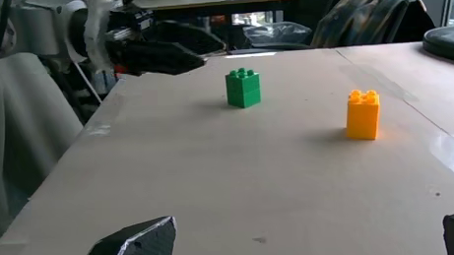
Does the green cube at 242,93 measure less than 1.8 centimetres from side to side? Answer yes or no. No.
